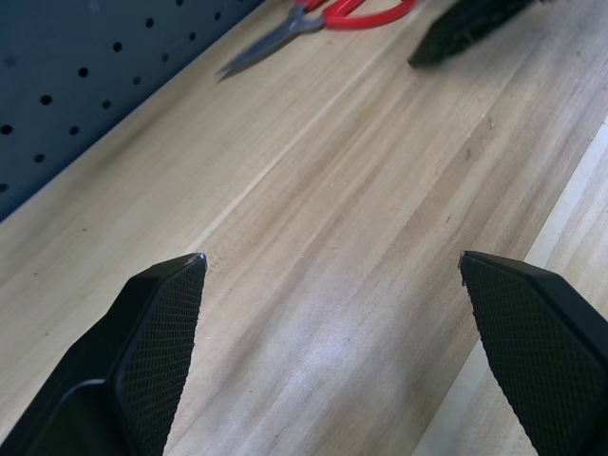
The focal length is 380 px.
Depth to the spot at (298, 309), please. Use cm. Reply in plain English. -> 17 centimetres, roughly.
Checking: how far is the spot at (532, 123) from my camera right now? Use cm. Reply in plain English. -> Close to 21 centimetres.
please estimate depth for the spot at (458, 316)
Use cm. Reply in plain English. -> It's roughly 17 centimetres from the lens.
